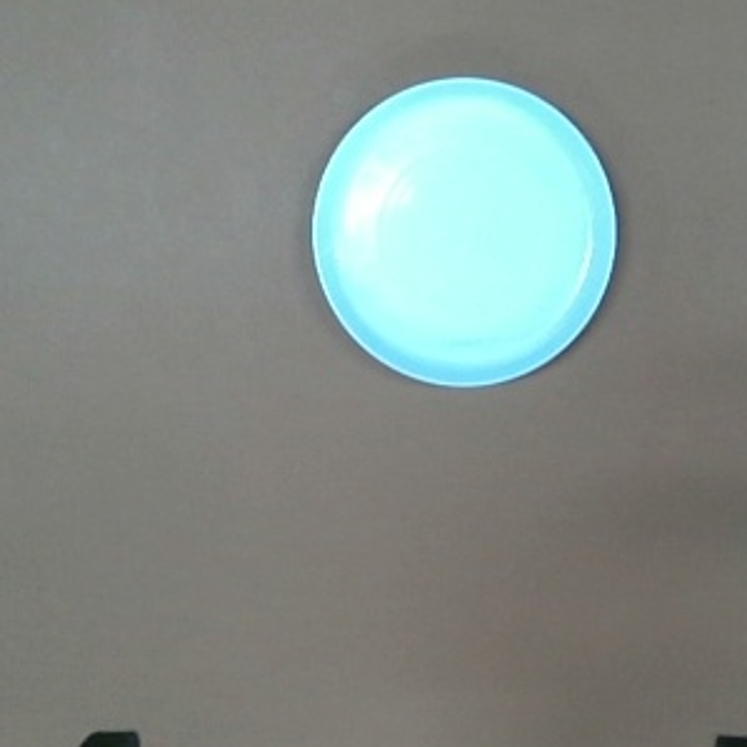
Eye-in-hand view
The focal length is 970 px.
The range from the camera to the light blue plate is 60.0 cm.
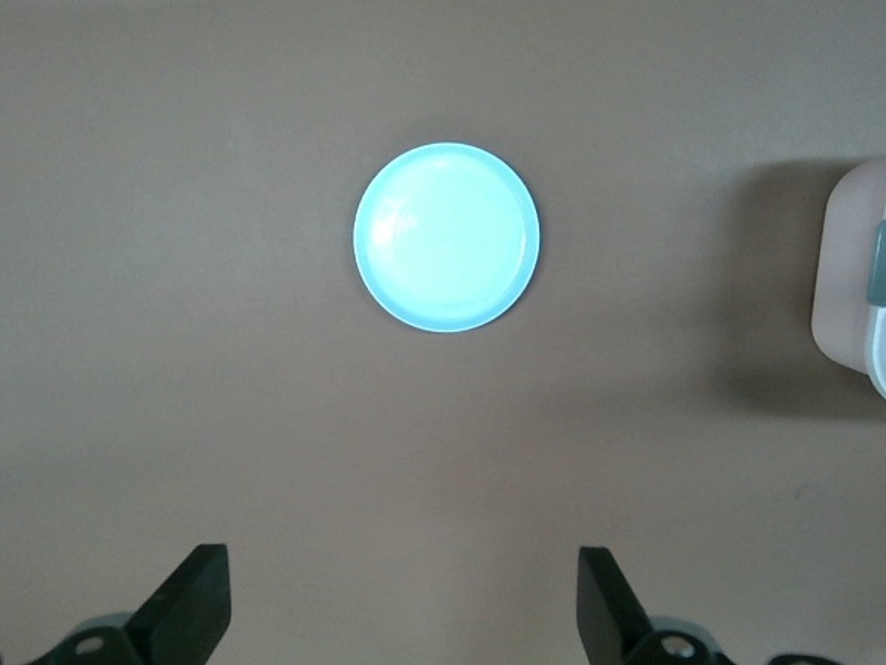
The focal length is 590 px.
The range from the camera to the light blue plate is 59.6 cm.
